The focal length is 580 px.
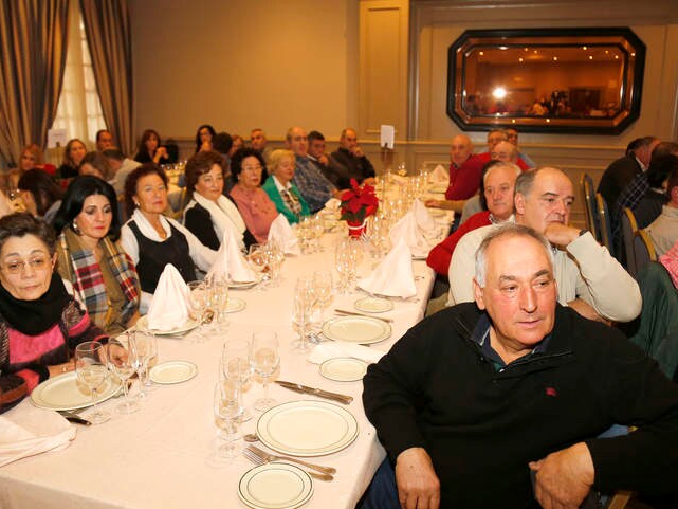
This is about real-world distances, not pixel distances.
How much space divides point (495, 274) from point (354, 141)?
6.37 meters

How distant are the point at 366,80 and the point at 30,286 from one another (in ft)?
22.9

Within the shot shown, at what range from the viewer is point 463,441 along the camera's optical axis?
1751mm

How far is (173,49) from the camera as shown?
9.36 m

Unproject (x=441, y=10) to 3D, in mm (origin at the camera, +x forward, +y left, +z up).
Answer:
(8318, -1451, 3462)

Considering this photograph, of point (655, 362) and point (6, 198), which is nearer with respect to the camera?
point (655, 362)

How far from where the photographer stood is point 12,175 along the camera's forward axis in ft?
17.2

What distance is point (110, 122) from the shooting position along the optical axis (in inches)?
356

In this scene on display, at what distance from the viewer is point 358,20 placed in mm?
8472

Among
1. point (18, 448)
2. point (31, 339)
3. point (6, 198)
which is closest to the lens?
point (18, 448)

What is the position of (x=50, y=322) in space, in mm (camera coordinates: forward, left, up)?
(2142, 1074, -252)

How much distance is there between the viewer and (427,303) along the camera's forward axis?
10.2ft

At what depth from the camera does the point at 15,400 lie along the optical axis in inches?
68.8

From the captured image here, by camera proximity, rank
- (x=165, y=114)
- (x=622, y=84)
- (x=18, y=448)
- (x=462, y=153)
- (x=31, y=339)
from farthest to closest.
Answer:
(x=165, y=114), (x=622, y=84), (x=462, y=153), (x=31, y=339), (x=18, y=448)

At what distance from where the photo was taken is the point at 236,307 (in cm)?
263

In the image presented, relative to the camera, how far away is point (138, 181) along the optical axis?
3349mm

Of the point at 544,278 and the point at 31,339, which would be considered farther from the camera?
the point at 31,339

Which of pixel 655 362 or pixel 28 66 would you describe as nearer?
pixel 655 362

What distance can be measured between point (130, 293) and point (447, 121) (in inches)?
260

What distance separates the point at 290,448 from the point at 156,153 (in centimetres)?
805

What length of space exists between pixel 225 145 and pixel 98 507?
693 cm

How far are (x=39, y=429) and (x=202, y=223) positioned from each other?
2.54 meters

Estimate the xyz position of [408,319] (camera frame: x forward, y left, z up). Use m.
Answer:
(2.59, -0.31, -0.29)
